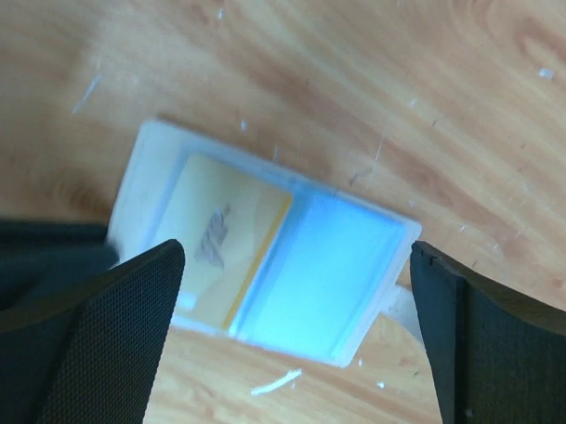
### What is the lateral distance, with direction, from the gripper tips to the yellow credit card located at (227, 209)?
Left 3.8cm.

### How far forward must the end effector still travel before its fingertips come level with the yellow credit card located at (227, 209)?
4.8cm.

